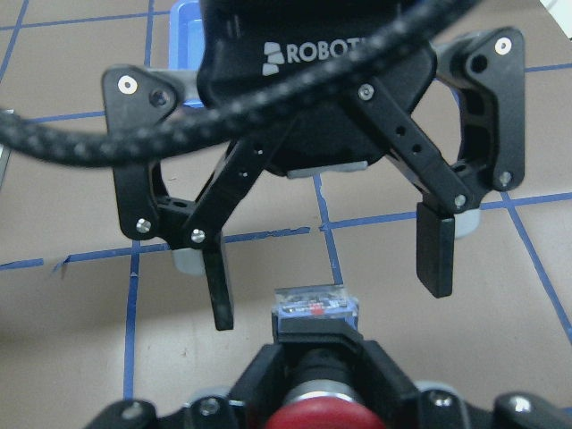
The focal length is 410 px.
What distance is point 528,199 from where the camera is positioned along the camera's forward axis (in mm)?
534

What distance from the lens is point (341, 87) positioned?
0.347 ft

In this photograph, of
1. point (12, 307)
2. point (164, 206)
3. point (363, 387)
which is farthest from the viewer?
point (12, 307)

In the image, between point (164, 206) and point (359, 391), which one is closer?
point (359, 391)

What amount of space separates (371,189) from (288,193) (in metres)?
0.11

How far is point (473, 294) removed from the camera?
470mm

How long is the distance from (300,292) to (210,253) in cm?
4.5

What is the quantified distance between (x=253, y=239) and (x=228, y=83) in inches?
15.18

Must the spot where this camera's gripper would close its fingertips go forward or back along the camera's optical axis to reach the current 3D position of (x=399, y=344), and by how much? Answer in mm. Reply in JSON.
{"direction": "forward", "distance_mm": 283}

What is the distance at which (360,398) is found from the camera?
12.4 centimetres

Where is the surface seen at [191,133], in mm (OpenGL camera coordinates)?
(-24, 19, -98)

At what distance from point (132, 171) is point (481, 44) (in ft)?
0.42

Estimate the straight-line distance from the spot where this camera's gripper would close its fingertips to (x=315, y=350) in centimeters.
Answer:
1.9

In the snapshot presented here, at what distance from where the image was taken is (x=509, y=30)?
13.9 centimetres

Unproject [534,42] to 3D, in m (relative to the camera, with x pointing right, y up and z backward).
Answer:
(0.411, 0.286, -0.692)

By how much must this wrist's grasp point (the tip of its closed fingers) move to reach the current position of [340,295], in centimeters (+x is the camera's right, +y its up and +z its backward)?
(1.0, 2.5, -1.4)

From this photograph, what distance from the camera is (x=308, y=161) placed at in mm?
149

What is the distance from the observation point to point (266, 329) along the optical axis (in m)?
0.45

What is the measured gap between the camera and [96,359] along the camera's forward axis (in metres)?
0.44

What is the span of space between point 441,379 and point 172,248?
37.0 centimetres

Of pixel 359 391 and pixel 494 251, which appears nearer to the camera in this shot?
pixel 359 391

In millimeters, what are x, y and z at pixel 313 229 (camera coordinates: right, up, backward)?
(28, -22, -517)

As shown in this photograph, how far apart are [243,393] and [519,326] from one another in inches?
17.06

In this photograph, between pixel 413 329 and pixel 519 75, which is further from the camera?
pixel 413 329

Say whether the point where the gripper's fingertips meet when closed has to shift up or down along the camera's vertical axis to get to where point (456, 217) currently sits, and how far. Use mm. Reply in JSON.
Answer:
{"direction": "up", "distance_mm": 58}

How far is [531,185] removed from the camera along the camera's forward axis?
0.55m

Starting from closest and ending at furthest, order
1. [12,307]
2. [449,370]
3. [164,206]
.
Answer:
[164,206] < [449,370] < [12,307]
